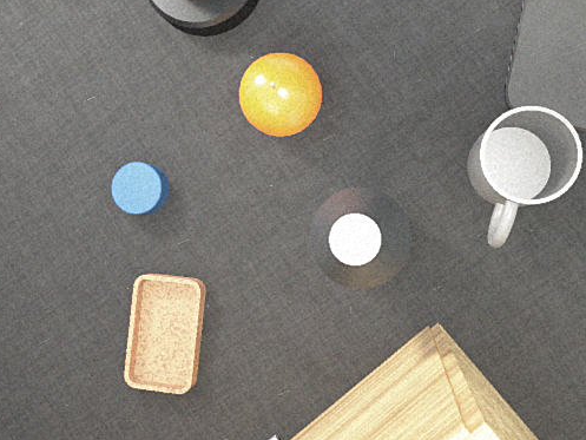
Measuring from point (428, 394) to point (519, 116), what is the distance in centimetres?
24.6

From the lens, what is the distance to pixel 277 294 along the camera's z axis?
0.61 metres

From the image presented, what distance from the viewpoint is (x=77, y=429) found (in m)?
0.64

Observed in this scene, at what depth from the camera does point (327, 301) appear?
0.60 meters

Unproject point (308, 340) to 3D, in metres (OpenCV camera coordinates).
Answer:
(0.014, 0.107, 0.604)

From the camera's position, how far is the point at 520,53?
0.57m

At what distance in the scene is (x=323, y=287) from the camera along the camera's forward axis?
23.72 inches

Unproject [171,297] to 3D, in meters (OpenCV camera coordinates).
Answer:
(-0.111, 0.071, 0.620)

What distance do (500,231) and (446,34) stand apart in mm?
192

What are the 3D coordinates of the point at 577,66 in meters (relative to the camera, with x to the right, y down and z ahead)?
(0.241, -0.130, 0.562)

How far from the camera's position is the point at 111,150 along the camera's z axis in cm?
63.4

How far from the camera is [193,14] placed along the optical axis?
1.926 feet

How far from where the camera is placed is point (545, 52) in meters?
0.57

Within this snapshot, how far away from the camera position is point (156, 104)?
628 mm
